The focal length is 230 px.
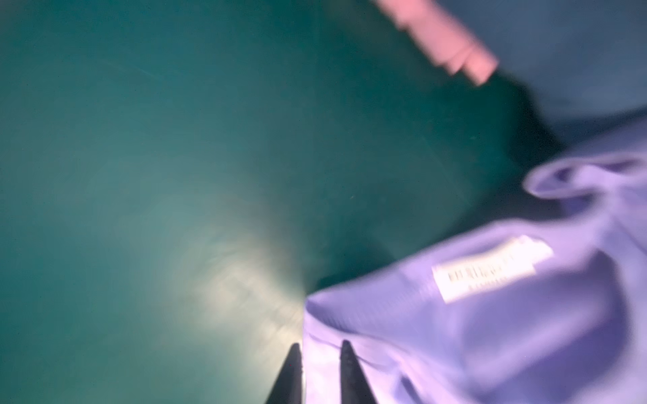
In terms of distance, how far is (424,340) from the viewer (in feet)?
0.40

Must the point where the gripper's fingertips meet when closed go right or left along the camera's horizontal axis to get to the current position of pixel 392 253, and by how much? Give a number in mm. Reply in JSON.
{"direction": "right", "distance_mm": 39}

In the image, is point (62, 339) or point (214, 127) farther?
point (62, 339)

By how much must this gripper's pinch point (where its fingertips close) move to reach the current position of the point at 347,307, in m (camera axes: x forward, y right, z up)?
(0.028, 0.015, 0.000)

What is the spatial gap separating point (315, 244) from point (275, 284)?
0.03 meters

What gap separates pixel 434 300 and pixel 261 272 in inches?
3.75

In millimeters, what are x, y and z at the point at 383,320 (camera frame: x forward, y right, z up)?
(121, 34, -57)

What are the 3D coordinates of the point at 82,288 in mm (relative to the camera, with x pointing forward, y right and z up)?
(130, -138, -44)

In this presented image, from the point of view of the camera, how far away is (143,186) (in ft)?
0.40

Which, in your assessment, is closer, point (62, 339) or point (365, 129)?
point (365, 129)

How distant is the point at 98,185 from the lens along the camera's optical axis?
0.12 metres

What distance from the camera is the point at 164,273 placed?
0.416 ft

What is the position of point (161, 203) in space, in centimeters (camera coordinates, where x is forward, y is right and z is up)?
(12.2, -8.6, 0.2)

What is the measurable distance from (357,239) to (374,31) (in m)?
0.10

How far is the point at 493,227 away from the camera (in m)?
0.12

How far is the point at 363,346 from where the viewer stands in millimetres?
123

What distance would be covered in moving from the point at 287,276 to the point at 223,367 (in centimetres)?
6.7

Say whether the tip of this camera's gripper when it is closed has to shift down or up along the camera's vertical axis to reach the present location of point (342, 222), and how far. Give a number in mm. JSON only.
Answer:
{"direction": "up", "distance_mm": 43}

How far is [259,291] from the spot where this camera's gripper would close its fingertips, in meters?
0.05

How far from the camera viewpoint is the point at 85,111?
0.382ft

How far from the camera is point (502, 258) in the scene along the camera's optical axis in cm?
11.8

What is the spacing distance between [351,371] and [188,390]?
0.404 ft

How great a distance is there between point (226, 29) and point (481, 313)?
190mm

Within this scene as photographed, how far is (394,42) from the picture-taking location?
0.11 meters

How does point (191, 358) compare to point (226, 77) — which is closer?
point (226, 77)
